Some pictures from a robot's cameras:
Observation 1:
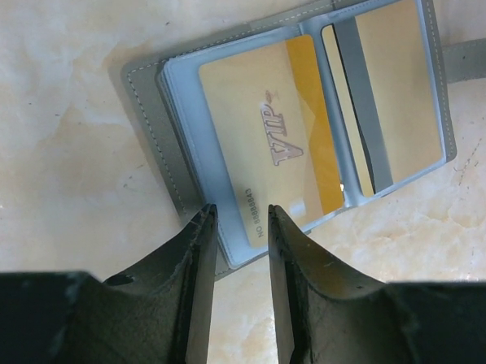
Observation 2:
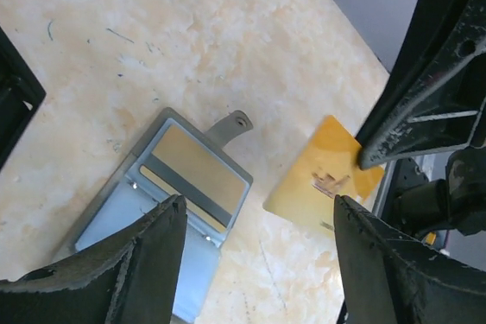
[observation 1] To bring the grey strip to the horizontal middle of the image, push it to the left.
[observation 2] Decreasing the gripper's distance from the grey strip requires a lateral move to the left.
